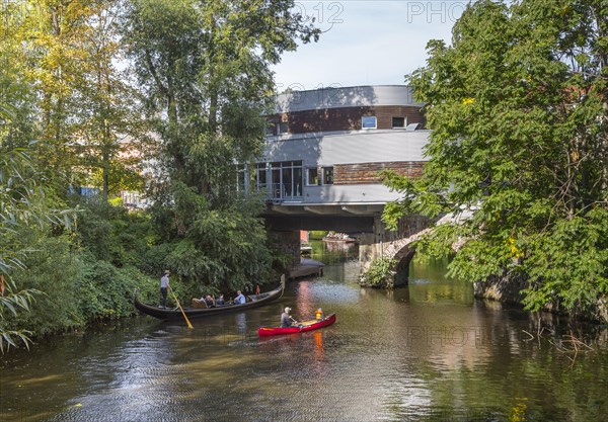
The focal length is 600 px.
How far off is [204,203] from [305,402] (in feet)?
59.7

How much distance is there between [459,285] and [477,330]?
1391cm

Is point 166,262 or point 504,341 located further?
point 166,262

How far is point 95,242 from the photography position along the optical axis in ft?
96.6

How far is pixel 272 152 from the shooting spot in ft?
128

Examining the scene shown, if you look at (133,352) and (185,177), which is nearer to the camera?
(133,352)

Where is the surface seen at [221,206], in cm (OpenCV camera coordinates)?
(-467, -23, 3378)

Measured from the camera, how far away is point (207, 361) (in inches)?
787

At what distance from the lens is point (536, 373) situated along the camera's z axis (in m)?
18.1

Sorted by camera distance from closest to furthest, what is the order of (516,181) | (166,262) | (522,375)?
(522,375) → (516,181) → (166,262)

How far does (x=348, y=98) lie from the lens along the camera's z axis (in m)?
38.1

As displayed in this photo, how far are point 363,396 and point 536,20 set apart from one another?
13.5 m

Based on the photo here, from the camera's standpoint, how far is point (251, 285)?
113 feet

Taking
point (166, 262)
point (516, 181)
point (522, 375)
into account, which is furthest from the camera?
point (166, 262)

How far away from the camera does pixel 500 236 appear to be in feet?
68.4

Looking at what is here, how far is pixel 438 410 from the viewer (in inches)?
588

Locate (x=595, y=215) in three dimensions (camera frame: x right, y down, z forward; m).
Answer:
(9.10, 0.13, 18.66)

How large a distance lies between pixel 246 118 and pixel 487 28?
15.7m

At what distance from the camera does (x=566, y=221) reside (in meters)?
19.4

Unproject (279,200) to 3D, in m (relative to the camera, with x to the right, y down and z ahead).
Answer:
(-1.63, -0.66, 39.12)

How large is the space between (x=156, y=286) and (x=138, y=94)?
36.8ft

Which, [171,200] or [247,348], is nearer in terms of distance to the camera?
[247,348]

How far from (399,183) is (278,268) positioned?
846 inches
